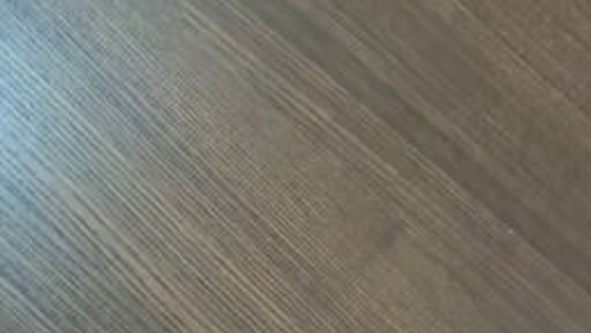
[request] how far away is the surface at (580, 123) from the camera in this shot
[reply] Approximately 37.0 centimetres.
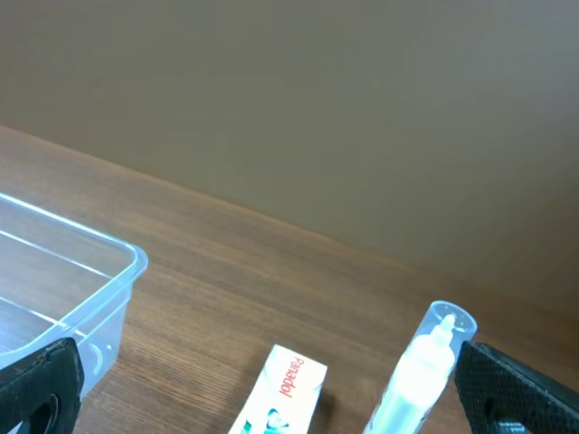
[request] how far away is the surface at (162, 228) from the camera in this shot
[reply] Approximately 52.3 centimetres.
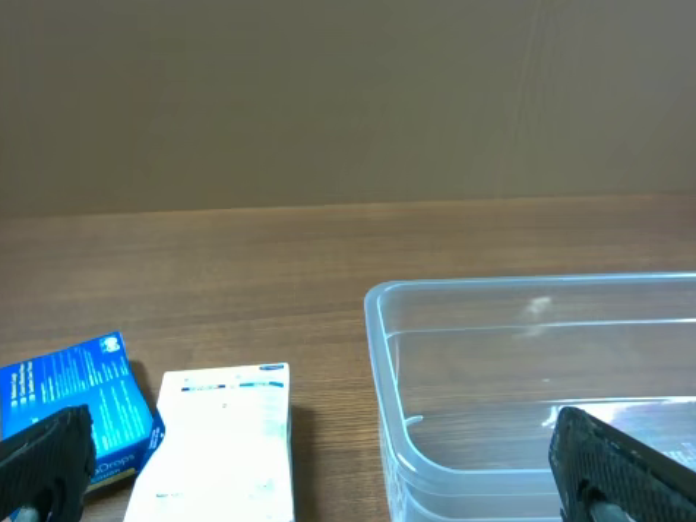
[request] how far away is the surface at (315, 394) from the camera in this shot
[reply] Approximately 33.4 centimetres.
